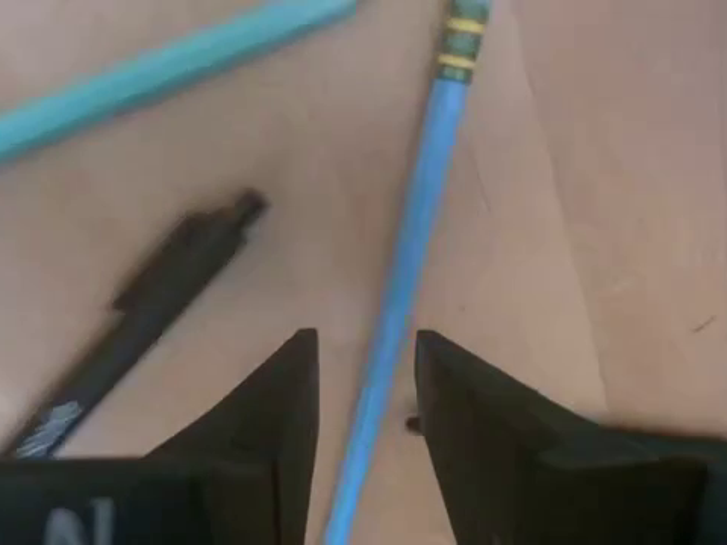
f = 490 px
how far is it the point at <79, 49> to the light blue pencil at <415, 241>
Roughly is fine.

around 84 mm

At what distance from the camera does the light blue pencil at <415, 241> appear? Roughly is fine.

around 125 mm

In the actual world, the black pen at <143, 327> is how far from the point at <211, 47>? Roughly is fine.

around 64 mm

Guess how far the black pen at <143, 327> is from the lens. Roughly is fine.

around 111 mm

